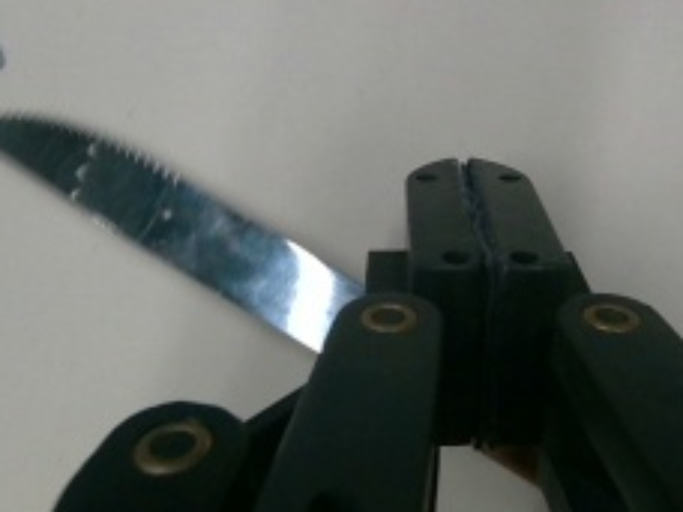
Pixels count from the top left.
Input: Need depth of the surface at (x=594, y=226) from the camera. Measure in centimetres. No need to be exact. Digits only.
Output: 10
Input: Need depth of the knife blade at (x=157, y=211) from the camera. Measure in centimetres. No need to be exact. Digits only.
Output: 13
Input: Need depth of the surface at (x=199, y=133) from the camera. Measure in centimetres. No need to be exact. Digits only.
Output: 13
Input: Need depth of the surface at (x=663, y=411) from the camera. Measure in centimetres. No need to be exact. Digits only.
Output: 6
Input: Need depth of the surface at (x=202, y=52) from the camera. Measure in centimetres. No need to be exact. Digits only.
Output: 14
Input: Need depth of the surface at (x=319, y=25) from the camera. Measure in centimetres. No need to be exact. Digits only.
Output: 13
